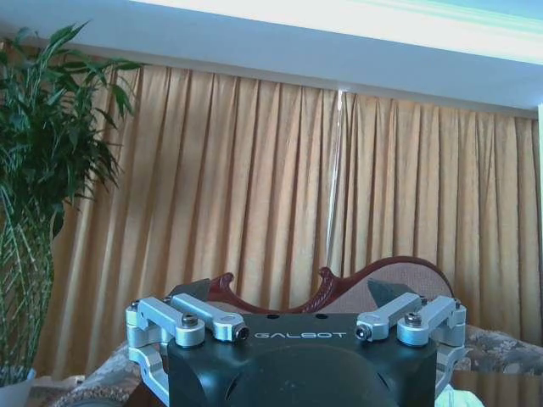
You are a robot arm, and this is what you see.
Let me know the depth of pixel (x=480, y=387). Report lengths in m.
0.654 m
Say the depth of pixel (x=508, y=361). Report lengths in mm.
1297 mm
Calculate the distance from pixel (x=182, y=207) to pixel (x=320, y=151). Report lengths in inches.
43.6 in
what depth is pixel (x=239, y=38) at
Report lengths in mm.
1959 mm
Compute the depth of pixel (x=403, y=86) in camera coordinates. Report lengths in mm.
2355 mm
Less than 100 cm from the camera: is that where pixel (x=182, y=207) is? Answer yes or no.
no
